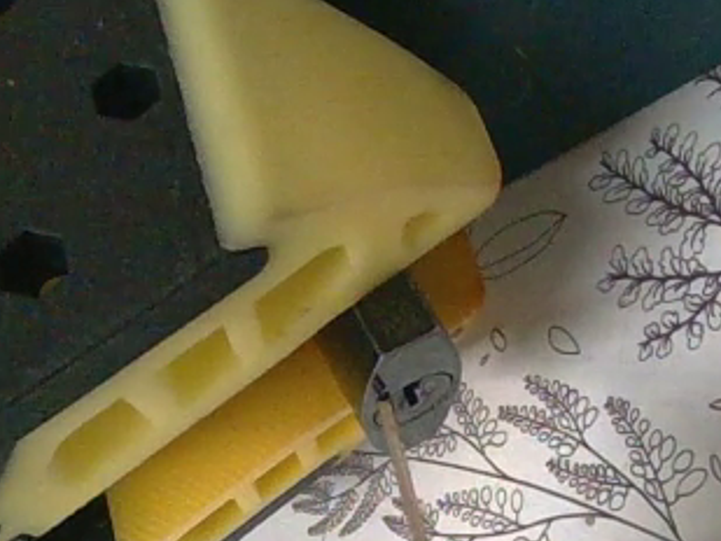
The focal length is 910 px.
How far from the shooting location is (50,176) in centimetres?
7.9

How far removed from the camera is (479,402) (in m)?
0.143

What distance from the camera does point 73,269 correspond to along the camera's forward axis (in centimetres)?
7.6

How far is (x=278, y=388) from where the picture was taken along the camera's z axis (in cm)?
11.3

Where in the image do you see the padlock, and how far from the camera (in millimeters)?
[409,374], 103 millimeters

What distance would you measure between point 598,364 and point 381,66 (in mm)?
55

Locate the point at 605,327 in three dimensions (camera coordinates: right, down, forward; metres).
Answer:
(0.035, 0.008, 0.128)

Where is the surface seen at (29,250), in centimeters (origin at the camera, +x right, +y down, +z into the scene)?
(-2.7, -0.1, 7.8)

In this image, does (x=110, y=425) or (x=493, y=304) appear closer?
(x=110, y=425)

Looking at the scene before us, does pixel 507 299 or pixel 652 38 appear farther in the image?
pixel 507 299

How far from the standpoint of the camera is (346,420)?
0.393 feet

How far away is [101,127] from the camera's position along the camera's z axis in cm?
8.1

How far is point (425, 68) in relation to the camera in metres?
0.106

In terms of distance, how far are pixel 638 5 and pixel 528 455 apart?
0.064 m

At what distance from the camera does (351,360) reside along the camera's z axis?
0.103m

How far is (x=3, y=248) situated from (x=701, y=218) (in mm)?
87

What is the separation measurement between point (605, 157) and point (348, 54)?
5.7 centimetres

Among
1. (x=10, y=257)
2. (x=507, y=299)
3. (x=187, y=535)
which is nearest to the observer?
(x=10, y=257)
